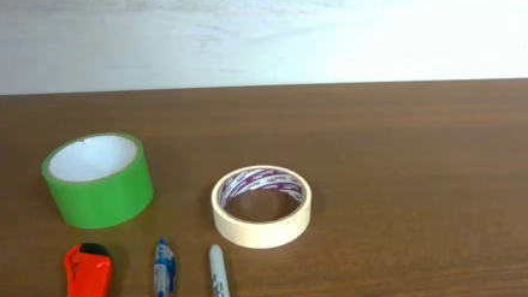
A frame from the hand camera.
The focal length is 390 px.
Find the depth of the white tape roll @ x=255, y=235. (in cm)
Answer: Depth: 32.5 cm.
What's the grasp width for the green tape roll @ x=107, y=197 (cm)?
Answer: About 8.1 cm across.
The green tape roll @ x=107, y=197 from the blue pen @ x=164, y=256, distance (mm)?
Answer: About 76 mm.
